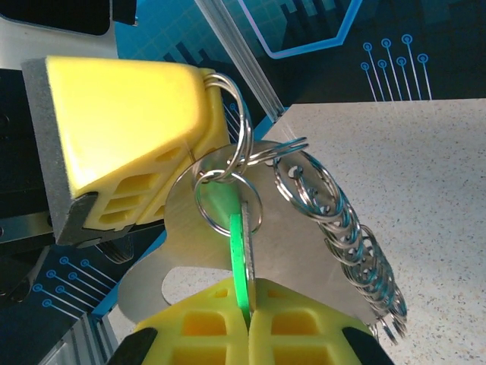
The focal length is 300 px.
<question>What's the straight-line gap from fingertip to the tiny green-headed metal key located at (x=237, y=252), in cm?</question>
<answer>2.8</answer>
